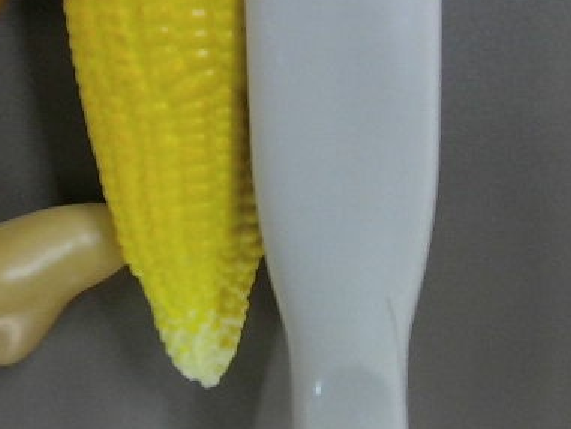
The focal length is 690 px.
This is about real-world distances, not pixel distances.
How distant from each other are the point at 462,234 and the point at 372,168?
0.092m

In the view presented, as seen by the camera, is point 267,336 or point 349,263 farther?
point 267,336

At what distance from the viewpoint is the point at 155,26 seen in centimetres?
13.4

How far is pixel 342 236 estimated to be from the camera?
121 millimetres

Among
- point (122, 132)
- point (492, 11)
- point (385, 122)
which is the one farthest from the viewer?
point (492, 11)

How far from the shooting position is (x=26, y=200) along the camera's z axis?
0.183 meters

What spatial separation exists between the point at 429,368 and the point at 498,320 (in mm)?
26

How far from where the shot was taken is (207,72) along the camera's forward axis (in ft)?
0.444

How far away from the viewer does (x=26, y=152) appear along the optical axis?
181 mm

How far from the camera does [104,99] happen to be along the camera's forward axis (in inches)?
5.57

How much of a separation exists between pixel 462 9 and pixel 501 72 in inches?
0.84

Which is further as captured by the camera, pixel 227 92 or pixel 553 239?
pixel 553 239

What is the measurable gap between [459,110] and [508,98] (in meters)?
0.016

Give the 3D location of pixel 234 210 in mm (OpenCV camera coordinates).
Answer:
(-11, -1, 145)

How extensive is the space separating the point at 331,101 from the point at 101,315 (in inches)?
4.04

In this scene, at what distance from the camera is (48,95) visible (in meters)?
0.180

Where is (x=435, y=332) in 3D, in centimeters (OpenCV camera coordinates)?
(4.5, 3.5, 20.6)

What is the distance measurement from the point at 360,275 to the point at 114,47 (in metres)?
0.066

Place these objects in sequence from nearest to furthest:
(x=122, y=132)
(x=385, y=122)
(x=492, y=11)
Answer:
(x=385, y=122), (x=122, y=132), (x=492, y=11)

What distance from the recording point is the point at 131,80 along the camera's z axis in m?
0.138

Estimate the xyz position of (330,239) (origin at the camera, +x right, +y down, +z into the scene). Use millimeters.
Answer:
(8, 4, 122)

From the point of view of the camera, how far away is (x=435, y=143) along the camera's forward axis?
4.95 inches

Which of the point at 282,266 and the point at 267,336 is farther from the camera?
the point at 267,336
